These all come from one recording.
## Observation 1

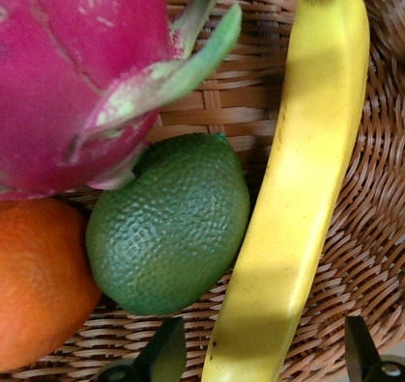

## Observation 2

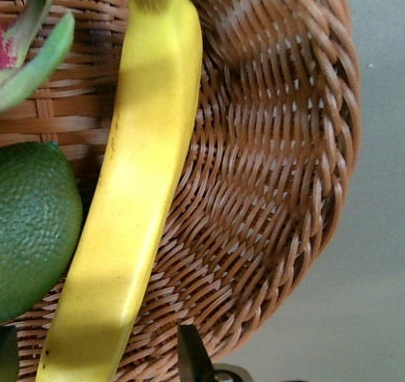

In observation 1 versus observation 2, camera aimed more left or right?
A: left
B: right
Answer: A
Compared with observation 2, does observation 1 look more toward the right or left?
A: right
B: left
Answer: B
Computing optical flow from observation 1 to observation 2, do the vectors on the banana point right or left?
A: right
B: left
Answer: B
